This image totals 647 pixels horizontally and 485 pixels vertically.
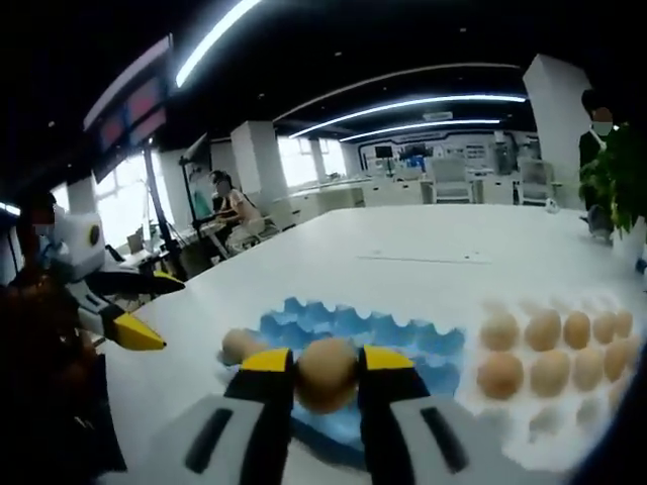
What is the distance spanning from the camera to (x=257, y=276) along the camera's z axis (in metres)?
0.486

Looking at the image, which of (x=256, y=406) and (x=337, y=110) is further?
(x=337, y=110)

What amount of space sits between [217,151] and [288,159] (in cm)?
190.0

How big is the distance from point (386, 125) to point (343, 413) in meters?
6.711

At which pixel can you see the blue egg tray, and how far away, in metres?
(404, 338), 0.196 metres

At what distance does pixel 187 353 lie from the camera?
0.801 ft

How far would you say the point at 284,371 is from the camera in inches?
3.10

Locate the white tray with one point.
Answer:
(556, 404)

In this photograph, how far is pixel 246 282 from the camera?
46.6 centimetres

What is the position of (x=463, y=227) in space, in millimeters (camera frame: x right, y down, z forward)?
(395, -64, 517)

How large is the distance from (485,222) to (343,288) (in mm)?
509

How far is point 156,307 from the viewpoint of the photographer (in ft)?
1.319

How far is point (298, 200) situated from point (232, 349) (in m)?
3.391

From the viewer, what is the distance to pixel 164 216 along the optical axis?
63.5 centimetres

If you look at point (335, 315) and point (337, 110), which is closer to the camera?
point (335, 315)

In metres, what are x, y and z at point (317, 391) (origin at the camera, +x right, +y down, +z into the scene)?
(-0.004, 0.069, 0.086)

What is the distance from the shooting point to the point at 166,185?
3.403 meters

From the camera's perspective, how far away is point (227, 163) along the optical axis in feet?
14.698

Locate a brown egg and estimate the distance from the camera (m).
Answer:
(326, 374), 0.091 m

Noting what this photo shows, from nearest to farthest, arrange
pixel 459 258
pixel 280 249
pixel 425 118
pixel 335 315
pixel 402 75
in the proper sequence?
pixel 335 315 < pixel 459 258 < pixel 280 249 < pixel 402 75 < pixel 425 118
